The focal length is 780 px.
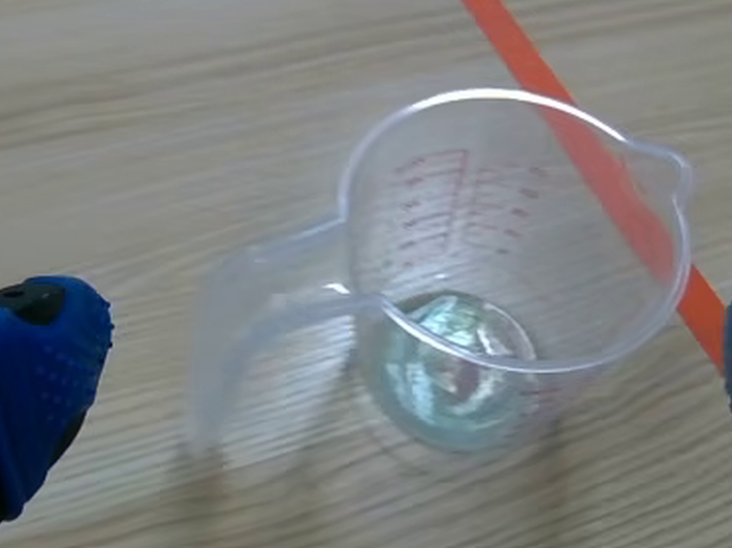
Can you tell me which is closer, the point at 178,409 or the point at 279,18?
the point at 178,409

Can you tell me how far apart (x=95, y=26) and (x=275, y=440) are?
0.735ft

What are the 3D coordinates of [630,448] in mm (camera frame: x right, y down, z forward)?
(91, 60, 268)

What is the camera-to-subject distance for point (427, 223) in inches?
10.53

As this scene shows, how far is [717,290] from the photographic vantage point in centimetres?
31.0

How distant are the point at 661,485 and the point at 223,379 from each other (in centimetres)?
15.3

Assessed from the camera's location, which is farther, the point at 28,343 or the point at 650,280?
the point at 650,280

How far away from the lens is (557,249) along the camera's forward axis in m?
0.265

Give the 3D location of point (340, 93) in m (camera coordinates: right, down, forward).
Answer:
(-0.012, -0.082, 0.352)

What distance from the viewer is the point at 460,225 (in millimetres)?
267

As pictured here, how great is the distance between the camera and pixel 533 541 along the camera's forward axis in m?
0.247

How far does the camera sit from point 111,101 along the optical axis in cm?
33.7

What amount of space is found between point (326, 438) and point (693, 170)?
206 mm

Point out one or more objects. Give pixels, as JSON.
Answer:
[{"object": "clear cup", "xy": [508, 211]}]

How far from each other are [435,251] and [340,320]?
0.043m

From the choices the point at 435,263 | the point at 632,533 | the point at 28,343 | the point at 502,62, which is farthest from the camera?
the point at 502,62

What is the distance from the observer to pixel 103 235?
0.977 feet

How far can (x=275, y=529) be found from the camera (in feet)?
0.794
